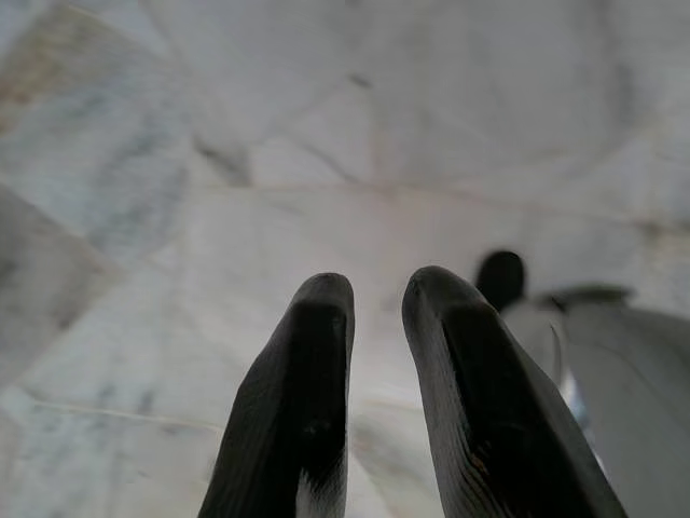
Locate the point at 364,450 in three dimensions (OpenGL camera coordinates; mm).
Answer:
(25, -298, -677)

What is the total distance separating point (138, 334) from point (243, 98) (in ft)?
1.47

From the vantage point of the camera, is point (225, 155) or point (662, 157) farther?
point (225, 155)

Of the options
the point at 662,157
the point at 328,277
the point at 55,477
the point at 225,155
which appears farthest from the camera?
the point at 55,477

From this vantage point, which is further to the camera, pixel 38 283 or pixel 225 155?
pixel 38 283

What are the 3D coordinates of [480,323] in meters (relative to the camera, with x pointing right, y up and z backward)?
(0.021, -0.011, -0.071)

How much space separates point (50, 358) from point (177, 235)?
14.28 inches

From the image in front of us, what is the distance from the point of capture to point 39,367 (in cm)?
82.8

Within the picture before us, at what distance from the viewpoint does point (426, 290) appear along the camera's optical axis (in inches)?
3.40

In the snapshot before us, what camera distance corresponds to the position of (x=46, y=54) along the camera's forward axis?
0.83m

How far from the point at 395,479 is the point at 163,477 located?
0.42 m

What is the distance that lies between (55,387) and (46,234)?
28.9 centimetres

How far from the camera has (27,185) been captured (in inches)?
33.05

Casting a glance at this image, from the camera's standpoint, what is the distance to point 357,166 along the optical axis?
674 mm

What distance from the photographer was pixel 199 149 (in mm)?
743

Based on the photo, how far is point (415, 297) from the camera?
9.3cm

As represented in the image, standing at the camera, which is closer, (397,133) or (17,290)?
(397,133)

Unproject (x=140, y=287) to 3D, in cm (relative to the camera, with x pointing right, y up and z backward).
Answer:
(-36.8, -5.4, -77.7)

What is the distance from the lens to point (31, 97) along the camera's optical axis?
0.84 meters

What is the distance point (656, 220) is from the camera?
2.013 feet

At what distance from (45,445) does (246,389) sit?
39.24 inches

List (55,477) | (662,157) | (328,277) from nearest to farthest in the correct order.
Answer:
(328,277)
(662,157)
(55,477)

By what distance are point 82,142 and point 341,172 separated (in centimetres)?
51.4
